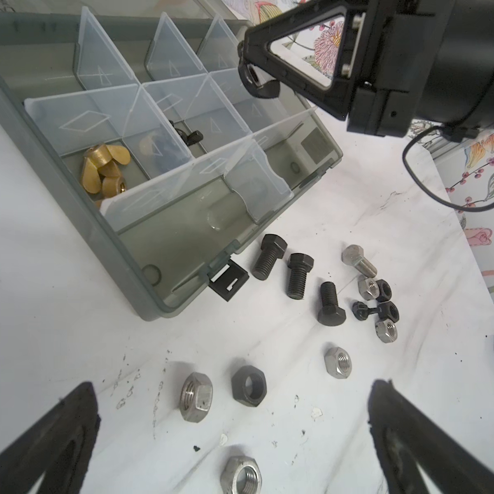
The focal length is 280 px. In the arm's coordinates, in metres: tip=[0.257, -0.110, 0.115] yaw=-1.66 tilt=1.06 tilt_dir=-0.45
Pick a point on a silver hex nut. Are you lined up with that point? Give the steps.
Silver hex nut: pixel (196, 396)
Going straight down, the gripper lands at: (140, 399)
Error right in the picture ~ 0.028 m
Error up in the picture ~ 0.001 m
Picture right, in the arm's axes = (cos(yaw), sin(yaw)) = (cos(-1.66), sin(-1.66)) = (-0.089, -0.996)
Picture up, in the arm's axes = (-sin(yaw), cos(yaw)) = (0.996, -0.089)
Move = error right * picture right + error up * picture up = 0.028 * (-0.089, -0.996) + 0.001 * (0.996, -0.089) = (-0.001, -0.028) m
Goal = tip + move = (0.257, -0.110) + (-0.001, -0.028) = (0.256, -0.138) m
Distance to move = sqrt((-0.001)**2 + (-0.028)**2) = 0.028 m
Lined up (within 0.02 m)? 0.028 >= 0.02, so no
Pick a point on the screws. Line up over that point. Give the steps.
Screws: pixel (296, 276)
Going straight down, the gripper lands at: (140, 399)
Error right in the picture ~ 0.134 m
Error up in the picture ~ 0.098 m
Picture right, in the arm's axes = (cos(yaw), sin(yaw)) = (cos(-1.66), sin(-1.66)) = (-0.089, -0.996)
Picture up, in the arm's axes = (-sin(yaw), cos(yaw)) = (0.996, -0.089)
Move = error right * picture right + error up * picture up = 0.134 * (-0.089, -0.996) + 0.098 * (0.996, -0.089) = (0.086, -0.142) m
Goal = tip + move = (0.257, -0.110) + (0.086, -0.142) = (0.343, -0.252) m
Distance to move = sqrt(0.086**2 + (-0.142)**2) = 0.166 m
Already lined up (within 0.02 m)? 0.166 >= 0.02, so no
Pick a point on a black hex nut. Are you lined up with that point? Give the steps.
Black hex nut: pixel (249, 386)
Going straight down, the gripper lands at: (140, 399)
Error right in the picture ~ 0.077 m
Error up in the picture ~ 0.007 m
Picture right, in the arm's axes = (cos(yaw), sin(yaw)) = (cos(-1.66), sin(-1.66)) = (-0.089, -0.996)
Picture up, in the arm's axes = (-sin(yaw), cos(yaw)) = (0.996, -0.089)
Move = error right * picture right + error up * picture up = 0.077 * (-0.089, -0.996) + 0.007 * (0.996, -0.089) = (0.000, -0.077) m
Goal = tip + move = (0.257, -0.110) + (0.000, -0.077) = (0.257, -0.187) m
Distance to move = sqrt(0.000**2 + (-0.077)**2) = 0.077 m
Lined up (within 0.02 m)? 0.077 >= 0.02, so no
